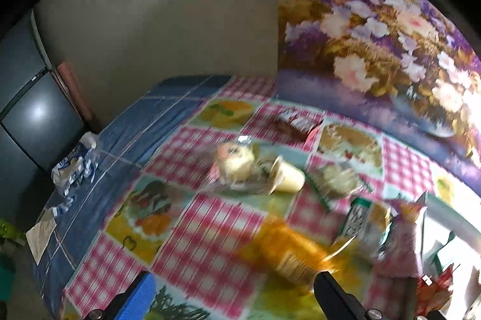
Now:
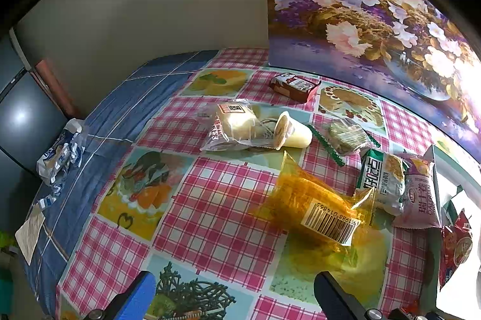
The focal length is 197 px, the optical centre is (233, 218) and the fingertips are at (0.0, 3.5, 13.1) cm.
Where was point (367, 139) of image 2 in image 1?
[359, 184]
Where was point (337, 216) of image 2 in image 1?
[308, 266]
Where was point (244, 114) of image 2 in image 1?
[241, 158]
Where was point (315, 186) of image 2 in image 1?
[293, 237]
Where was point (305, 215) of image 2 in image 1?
[280, 263]
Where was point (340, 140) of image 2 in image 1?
[330, 187]
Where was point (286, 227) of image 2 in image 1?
[266, 268]
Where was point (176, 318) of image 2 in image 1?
out of view
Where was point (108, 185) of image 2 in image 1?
[117, 207]
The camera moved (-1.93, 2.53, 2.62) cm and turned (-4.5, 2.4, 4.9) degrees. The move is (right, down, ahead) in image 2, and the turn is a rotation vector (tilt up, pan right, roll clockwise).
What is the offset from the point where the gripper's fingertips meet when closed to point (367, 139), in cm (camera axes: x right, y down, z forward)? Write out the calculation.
Same point in image 1: (359, 184)
Lens distortion: too large to triangulate
Depth by eye ≈ 18.6 cm
Right of the camera ≈ 16.4 cm
Down from the camera ≈ -9.7 cm
From the fingertips = (right, down, depth) - fingertips = (16.4, -9.7, 18.6) - (0.0, 3.5, 13.1) = (16.4, -13.2, 5.5) cm
Is that point where the fingertips would close? no
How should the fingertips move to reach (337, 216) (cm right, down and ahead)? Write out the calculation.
Same point in image 1: (308, 266)
Lens distortion: too large to triangulate
Depth by eye ≈ 13.8 cm
Right of the camera ≈ 8.1 cm
Down from the camera ≈ -0.2 cm
From the fingertips = (right, down, depth) - fingertips = (8.1, -0.2, 13.8) - (0.0, 3.5, 13.1) = (8.1, -3.7, 0.7) cm
Is that point where the fingertips would close? no
